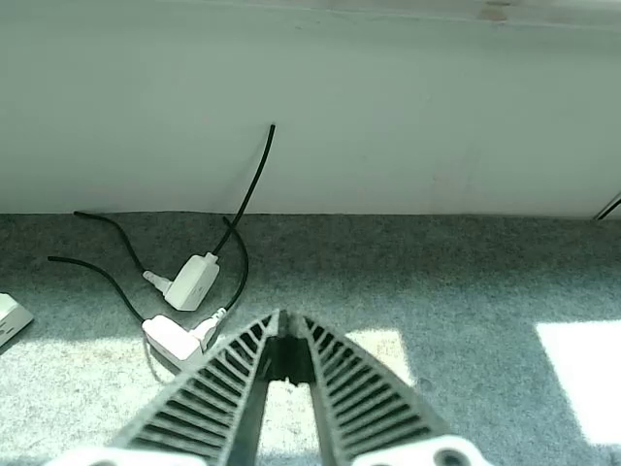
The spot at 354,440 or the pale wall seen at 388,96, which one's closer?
spot at 354,440
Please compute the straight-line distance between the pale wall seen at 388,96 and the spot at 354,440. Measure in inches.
13.6
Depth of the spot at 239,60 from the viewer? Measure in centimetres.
35.0
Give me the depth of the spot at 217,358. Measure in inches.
4.0
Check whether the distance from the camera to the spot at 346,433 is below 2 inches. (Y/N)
N
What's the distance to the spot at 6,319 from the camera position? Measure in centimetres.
36.8
